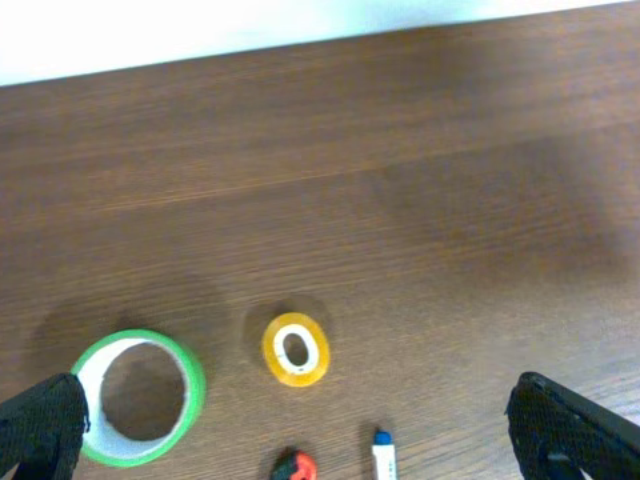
Work out how far pixel (260, 102) is from the camera's viewpoint. Spell it out. four hundred twenty-one millimetres
Is pixel (52, 162) in excess of 300 millimetres from the lens? yep
In this picture, how far from the camera is pixel (24, 62)? Spell it out. three hundred seventy-seven millimetres
What's the distance from my viewpoint to pixel (370, 316)? Spell it out. three hundred seventy-six millimetres
Camera-to-pixel (199, 346) range? Spell it out. three hundred fifty-three millimetres
